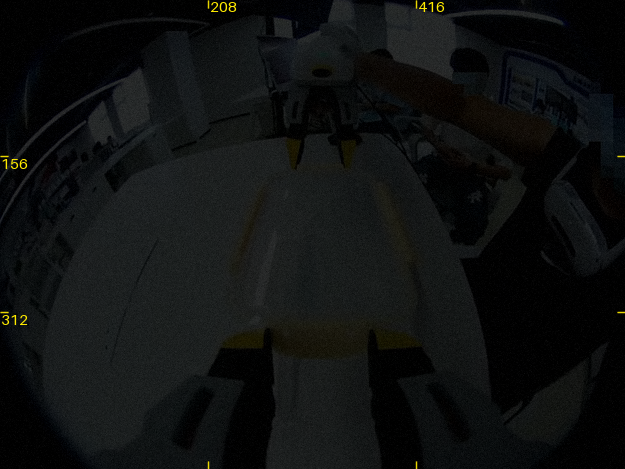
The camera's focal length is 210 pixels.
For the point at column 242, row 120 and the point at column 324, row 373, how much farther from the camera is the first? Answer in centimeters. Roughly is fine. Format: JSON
{"result_cm": 348}
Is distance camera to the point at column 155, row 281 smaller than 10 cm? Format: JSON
{"result": false}
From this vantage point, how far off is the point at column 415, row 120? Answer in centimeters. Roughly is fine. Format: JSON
{"result_cm": 135}
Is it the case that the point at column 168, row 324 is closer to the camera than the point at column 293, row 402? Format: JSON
{"result": false}
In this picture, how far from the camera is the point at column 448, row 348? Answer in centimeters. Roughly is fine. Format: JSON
{"result_cm": 18}
